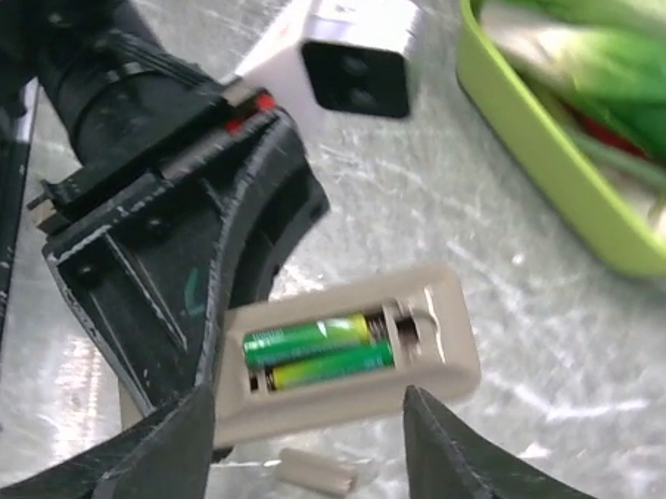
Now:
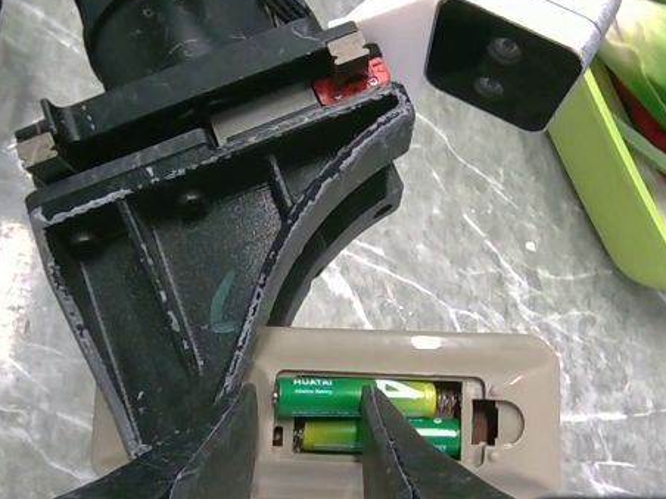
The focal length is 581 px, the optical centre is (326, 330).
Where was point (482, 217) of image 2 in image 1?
[466, 241]
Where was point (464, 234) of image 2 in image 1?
[452, 260]
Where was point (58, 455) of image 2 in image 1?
out of view
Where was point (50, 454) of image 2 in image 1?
out of view
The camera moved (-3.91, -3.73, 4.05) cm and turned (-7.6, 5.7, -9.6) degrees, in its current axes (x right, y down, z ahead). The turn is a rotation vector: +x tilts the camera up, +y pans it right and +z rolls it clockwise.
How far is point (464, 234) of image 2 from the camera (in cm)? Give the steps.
In image 1: (452, 260)
Lens distortion: small
Corrected for the turn = (452, 260) rotated by (7.6, -5.7, 9.6) degrees = (411, 200)
Disparity in x = 411 - 464 = -53 px
Pixels from centre = 411 - 326 = 85 px
Depth = (focal length * move right - pixels from centre * move ahead) / disparity = (581 * (-3.91) - 85 * 4.05) / (-53) = (-2271.71 - 344.25) / (-53) = -2615.96 / (-53) = 49.4 cm
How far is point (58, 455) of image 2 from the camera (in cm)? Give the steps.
In image 1: out of view, so can't triangulate
Estimated depth ≈ 35.8 cm
